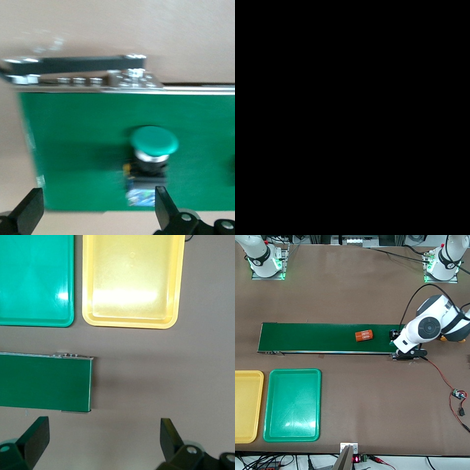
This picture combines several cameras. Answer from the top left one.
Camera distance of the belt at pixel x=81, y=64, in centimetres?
17.0 cm.

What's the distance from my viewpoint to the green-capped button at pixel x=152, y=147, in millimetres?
169 mm.

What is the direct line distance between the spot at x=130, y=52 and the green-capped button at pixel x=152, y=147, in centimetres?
11.4 cm.

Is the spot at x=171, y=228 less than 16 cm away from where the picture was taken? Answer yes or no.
Yes.

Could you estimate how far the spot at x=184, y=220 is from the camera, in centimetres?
10.1 cm.

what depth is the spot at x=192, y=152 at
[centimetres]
19.3 cm.

